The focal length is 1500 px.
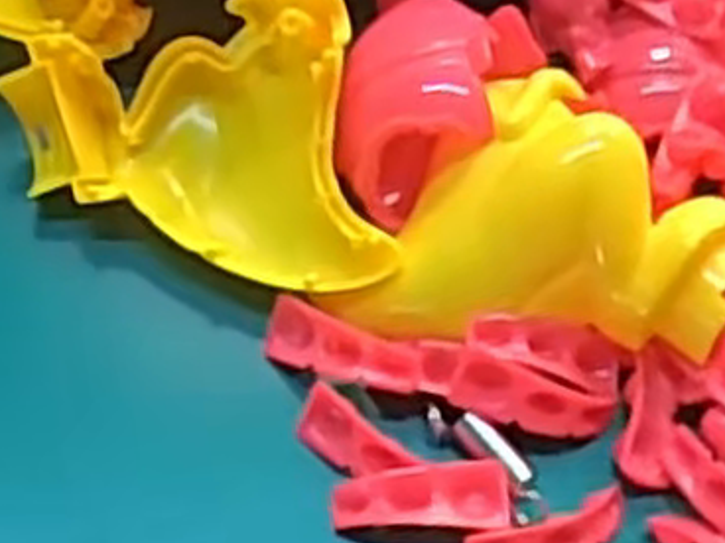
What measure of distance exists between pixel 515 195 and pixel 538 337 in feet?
0.083

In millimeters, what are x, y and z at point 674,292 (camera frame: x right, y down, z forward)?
(53, 4, 257)

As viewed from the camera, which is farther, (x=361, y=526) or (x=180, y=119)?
(x=180, y=119)

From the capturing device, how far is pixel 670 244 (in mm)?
256

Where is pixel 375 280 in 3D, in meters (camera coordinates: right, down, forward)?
(0.002, 0.002, 0.269)

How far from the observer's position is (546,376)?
262 mm

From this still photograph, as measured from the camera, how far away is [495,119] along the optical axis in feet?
0.881

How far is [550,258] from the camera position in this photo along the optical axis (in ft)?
0.855

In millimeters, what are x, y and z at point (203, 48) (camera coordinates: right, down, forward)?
(-31, -43, 291)

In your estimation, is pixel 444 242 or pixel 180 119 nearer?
pixel 444 242

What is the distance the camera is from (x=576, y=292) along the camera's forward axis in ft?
0.861

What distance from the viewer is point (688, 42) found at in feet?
0.957

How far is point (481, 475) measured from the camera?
0.257 metres

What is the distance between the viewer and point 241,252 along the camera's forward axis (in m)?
0.275

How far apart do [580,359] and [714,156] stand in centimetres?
4.5

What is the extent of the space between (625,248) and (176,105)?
0.093m

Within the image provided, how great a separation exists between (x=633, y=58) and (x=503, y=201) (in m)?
0.054

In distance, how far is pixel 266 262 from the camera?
0.898 ft

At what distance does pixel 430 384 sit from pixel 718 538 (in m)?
0.054

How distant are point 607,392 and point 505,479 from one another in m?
0.026
